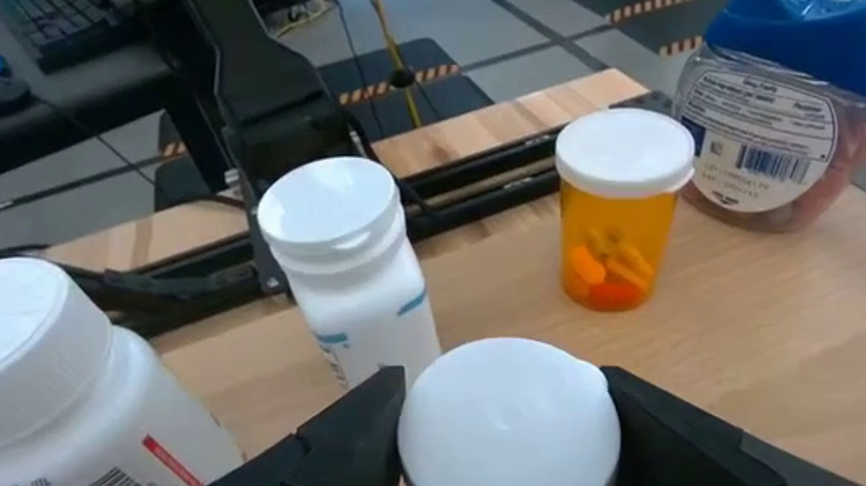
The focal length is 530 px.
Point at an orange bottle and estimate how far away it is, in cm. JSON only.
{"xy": [624, 212], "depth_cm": 17.6}
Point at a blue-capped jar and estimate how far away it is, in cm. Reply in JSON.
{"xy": [787, 112], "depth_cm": 19.3}
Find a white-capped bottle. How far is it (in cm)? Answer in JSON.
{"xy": [507, 431], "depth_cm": 9.1}
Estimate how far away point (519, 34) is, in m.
2.816
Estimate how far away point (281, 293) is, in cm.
43.1
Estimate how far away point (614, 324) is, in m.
0.212
